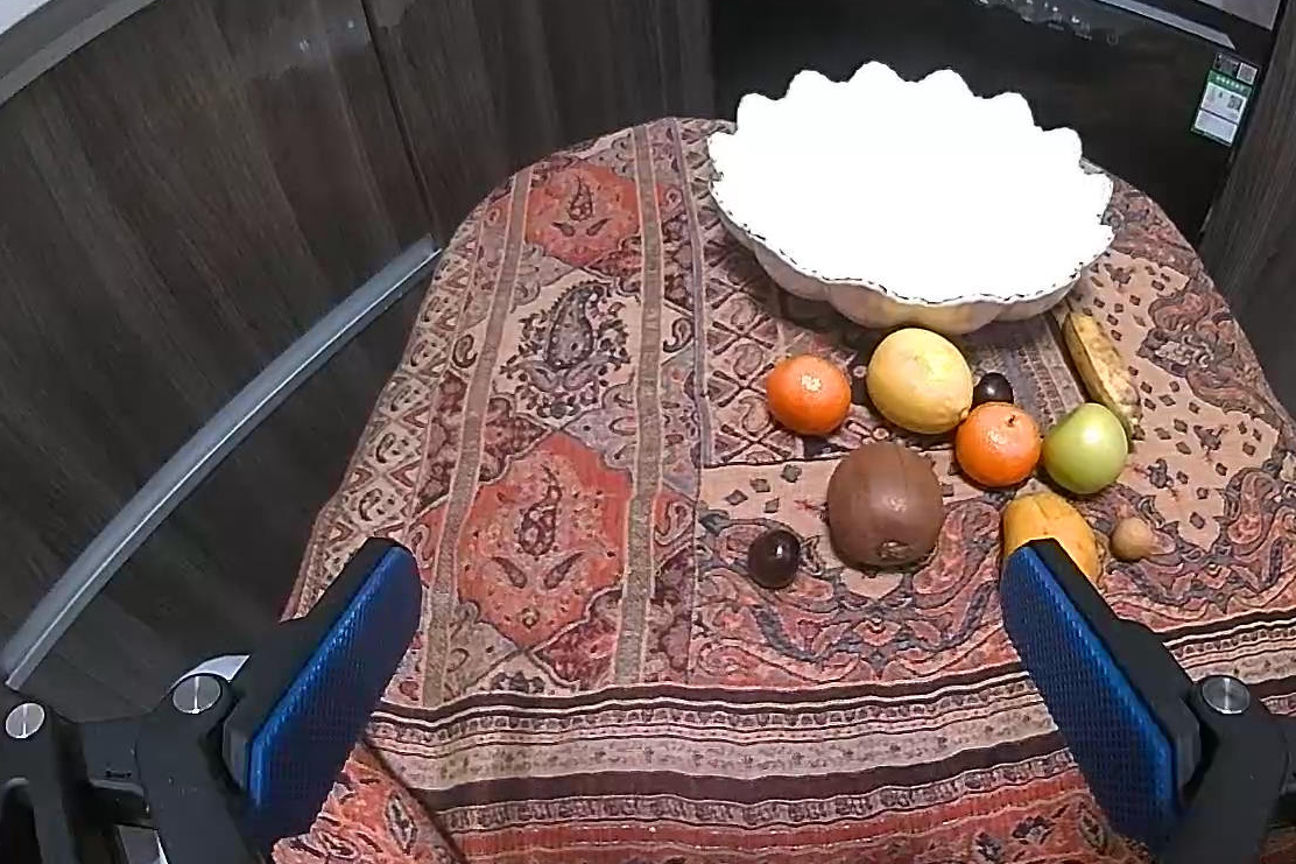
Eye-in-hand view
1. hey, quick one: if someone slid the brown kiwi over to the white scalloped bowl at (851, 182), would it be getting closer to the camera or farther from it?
farther
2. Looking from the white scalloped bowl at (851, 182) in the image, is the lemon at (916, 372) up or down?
down
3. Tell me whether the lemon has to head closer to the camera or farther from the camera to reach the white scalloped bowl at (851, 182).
farther
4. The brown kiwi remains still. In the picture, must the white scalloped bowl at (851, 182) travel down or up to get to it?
down
